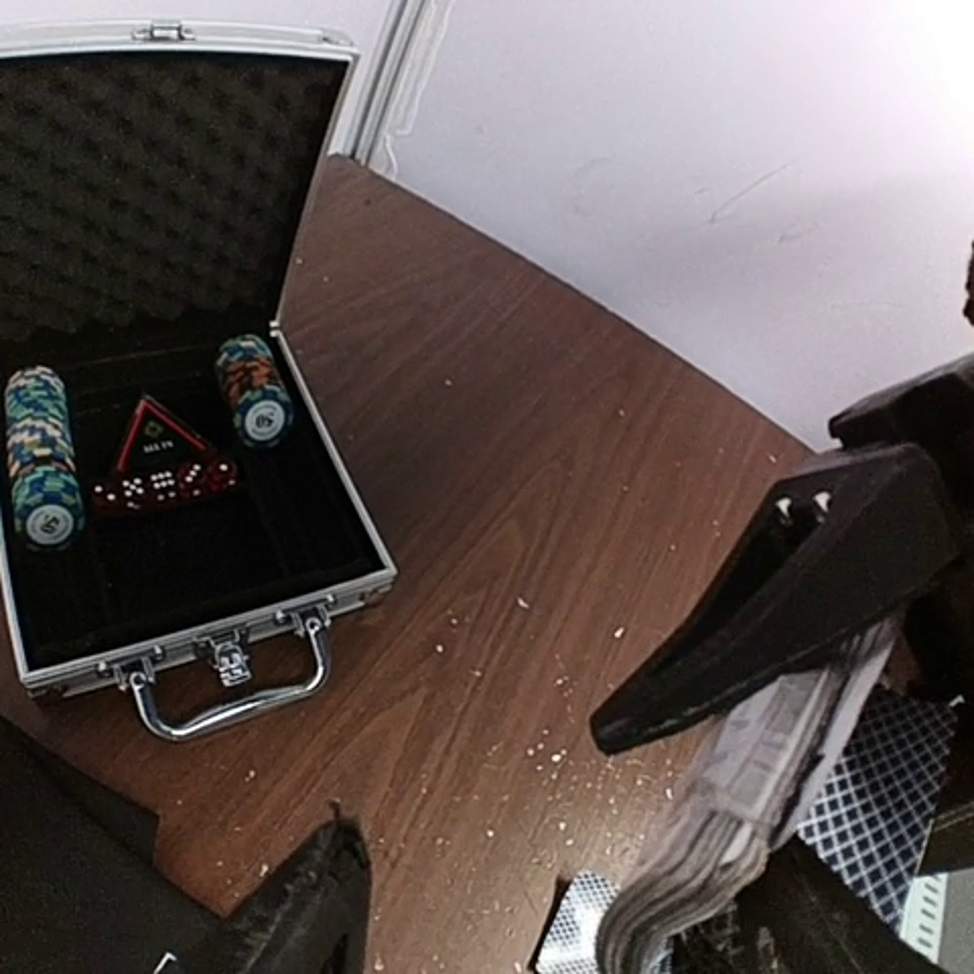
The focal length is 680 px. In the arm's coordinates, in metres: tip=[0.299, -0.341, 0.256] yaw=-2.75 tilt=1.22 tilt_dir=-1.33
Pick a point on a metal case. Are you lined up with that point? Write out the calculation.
Metal case: at (224, 640)
Going straight down, the gripper lands at: (353, 958)
Error right in the picture ≈ -0.088 m
Error up in the picture ≈ 0.132 m
Picture right, in the arm's axes = (cos(yaw), sin(yaw)) = (cos(-2.75), sin(-2.75)) = (-0.924, -0.382)
Picture up, in the arm's axes = (-sin(yaw), cos(yaw)) = (0.382, -0.924)
Move = error right × picture right + error up × picture up = -0.088 × (-0.924, -0.382) + 0.132 × (0.382, -0.924) = (0.132, -0.088) m
New position = tip + move = (0.299, -0.341) + (0.132, -0.088) = (0.431, -0.429) m
Length of the move = √(0.132² + (-0.088)²) = 0.159 m
Lined up (within 0.02 m)? 0.159 ≥ 0.02, so no
